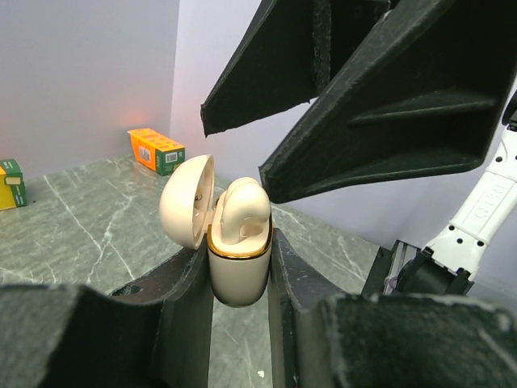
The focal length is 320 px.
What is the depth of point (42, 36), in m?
0.60
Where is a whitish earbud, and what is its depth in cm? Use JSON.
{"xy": [246, 201], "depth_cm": 10.0}
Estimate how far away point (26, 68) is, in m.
0.60
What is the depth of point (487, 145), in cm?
10.8
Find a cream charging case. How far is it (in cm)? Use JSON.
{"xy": [239, 256], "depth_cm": 10.2}
